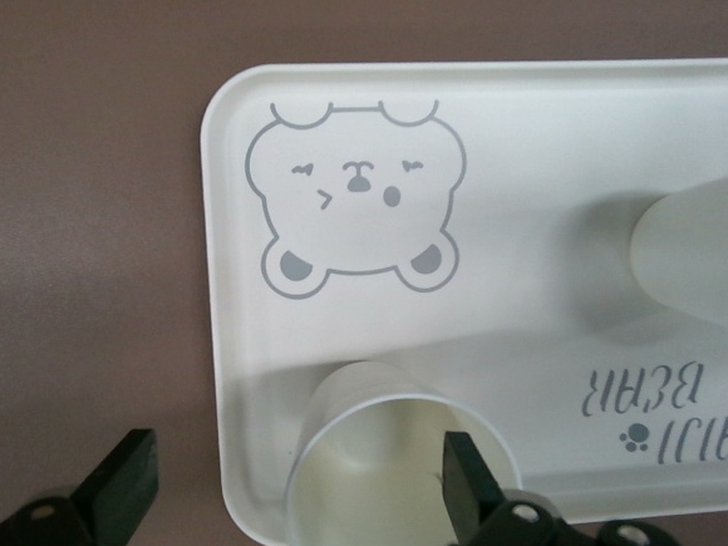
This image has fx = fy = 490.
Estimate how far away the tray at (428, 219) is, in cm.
24.2
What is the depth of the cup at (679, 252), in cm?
22.2
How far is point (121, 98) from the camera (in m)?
0.221
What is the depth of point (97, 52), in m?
0.219
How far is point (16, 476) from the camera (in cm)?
22.7
